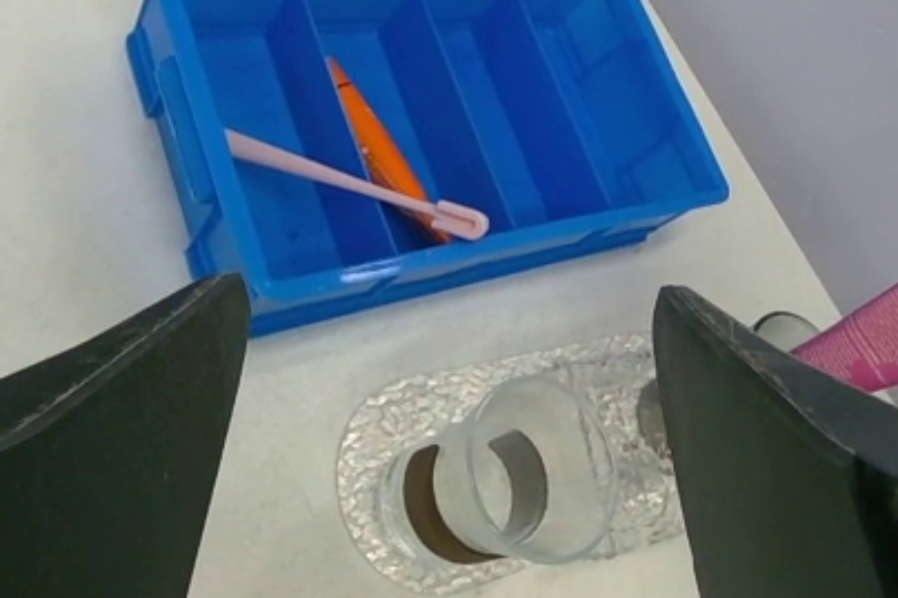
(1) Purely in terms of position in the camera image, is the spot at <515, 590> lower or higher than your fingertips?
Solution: lower
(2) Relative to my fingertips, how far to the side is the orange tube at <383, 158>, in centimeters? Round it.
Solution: left: 5 cm
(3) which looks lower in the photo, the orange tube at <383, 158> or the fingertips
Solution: the fingertips
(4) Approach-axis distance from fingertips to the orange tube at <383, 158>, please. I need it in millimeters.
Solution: approximately 264 mm
